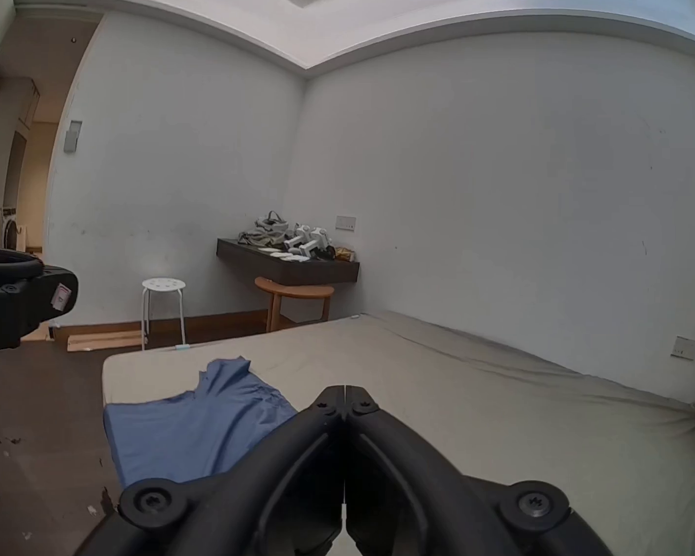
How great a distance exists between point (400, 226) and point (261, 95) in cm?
162.2

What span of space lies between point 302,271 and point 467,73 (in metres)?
1.554

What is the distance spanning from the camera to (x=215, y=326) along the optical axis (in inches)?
83.85

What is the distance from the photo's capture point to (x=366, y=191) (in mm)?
1800

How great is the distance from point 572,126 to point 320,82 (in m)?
2.012

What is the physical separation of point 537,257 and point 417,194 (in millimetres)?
770

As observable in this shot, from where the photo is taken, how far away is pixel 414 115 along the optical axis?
1.534m

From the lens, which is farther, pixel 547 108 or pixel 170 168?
pixel 170 168

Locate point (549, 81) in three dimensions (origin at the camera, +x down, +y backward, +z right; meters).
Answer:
(-1.043, -0.968, 1.087)

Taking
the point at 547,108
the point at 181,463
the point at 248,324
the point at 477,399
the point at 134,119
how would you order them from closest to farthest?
the point at 181,463 → the point at 477,399 → the point at 547,108 → the point at 134,119 → the point at 248,324

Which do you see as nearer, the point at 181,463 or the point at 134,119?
the point at 181,463

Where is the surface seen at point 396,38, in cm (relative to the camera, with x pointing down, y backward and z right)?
(-164.2, -142.2, 34.3)

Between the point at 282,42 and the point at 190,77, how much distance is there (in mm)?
822

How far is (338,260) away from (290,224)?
0.776m

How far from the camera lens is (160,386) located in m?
0.584

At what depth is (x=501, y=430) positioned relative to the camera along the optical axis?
618mm

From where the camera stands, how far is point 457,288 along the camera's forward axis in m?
1.427

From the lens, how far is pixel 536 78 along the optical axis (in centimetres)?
101.2

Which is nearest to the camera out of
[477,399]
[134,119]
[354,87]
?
[477,399]

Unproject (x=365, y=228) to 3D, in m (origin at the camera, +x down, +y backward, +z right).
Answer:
(-0.329, -1.823, 0.121)

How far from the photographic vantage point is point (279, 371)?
81.1cm

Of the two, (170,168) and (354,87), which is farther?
(354,87)

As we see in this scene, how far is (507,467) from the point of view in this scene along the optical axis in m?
0.476
